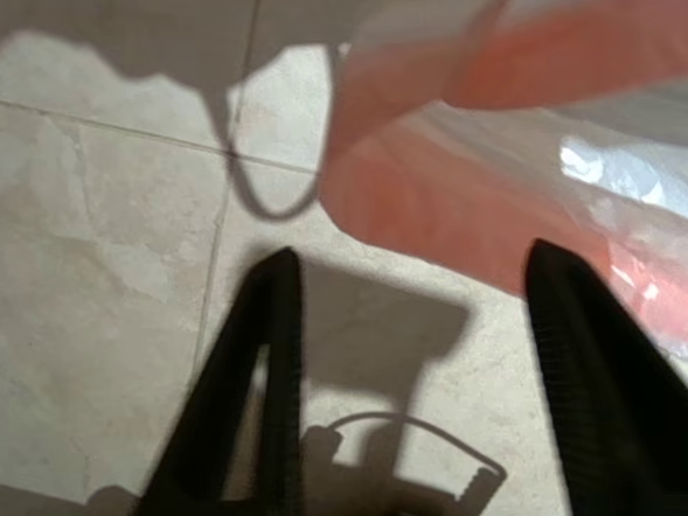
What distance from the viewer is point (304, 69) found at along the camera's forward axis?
0.412 meters

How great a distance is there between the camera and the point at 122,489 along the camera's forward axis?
1.823 feet

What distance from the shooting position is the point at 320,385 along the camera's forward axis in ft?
1.664

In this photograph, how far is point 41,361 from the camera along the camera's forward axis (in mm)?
502

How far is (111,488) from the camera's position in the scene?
55.2 cm

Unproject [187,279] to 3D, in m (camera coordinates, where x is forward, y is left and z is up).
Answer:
(0.471, 0.097, -0.014)

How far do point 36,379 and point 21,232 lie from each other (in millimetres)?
110

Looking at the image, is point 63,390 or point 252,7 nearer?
point 252,7

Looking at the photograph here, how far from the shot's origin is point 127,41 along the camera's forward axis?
0.408m

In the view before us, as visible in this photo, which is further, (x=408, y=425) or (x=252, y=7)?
(x=408, y=425)

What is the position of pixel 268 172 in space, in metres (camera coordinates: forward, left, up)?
(0.439, 0.044, 0.048)

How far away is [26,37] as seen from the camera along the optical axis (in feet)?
1.340

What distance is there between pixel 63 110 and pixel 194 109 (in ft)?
0.238

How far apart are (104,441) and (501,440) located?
0.280 metres

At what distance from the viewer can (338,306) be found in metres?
0.478

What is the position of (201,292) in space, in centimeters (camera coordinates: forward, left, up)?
(47.6, 8.9, -2.2)

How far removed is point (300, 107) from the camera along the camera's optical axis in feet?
1.384

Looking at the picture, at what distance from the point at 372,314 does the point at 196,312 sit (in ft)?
0.364

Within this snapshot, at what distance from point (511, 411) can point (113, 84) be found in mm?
324

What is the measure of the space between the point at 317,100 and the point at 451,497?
30.8 centimetres
